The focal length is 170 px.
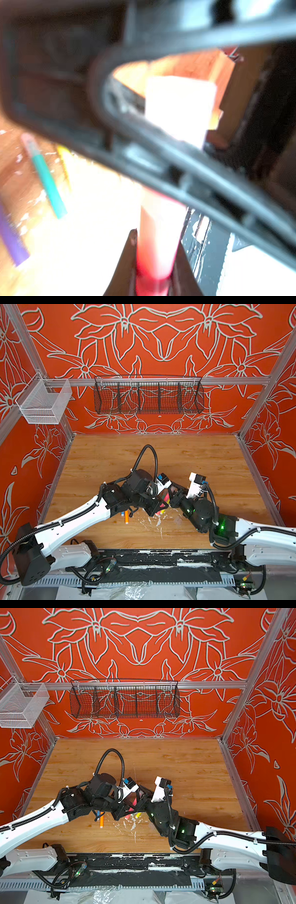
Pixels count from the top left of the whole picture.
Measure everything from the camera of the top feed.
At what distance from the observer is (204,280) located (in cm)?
29.9

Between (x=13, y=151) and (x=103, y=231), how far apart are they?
175 mm

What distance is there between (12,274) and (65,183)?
0.381 ft

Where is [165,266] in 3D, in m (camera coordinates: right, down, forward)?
(0.007, 0.045, 0.069)

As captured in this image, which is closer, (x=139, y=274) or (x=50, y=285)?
(x=139, y=274)

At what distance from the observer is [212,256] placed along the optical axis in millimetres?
317

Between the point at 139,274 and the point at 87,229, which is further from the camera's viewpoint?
the point at 87,229

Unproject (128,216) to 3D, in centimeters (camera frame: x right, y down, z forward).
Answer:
(-3.2, 10.6, 28.1)

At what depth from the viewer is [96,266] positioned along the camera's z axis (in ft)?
0.817

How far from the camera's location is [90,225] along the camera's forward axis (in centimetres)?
25.8

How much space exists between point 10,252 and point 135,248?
0.223 metres

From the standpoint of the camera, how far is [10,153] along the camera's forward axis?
245mm

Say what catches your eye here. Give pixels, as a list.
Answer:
- pink pen (154, 259)

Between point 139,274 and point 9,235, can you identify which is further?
point 9,235

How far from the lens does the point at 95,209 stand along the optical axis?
0.874 ft

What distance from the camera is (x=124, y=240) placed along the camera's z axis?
0.887 feet

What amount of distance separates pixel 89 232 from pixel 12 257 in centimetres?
9.1

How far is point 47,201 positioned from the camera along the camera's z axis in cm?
24.7
